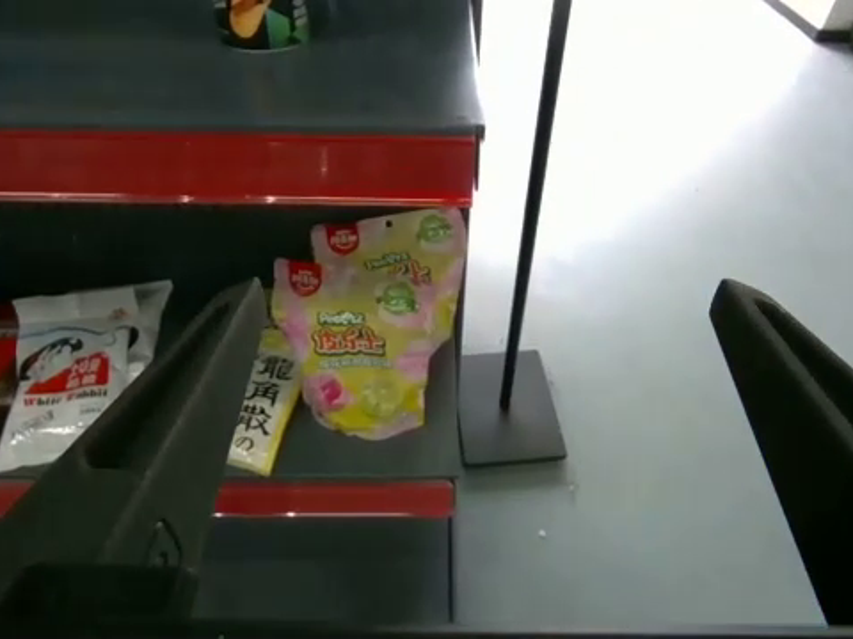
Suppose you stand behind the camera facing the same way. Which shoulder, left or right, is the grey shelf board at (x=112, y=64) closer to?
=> Left
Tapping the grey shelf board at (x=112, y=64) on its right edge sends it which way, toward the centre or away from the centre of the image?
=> Away from the centre
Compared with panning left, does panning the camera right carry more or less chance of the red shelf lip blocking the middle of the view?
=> Less
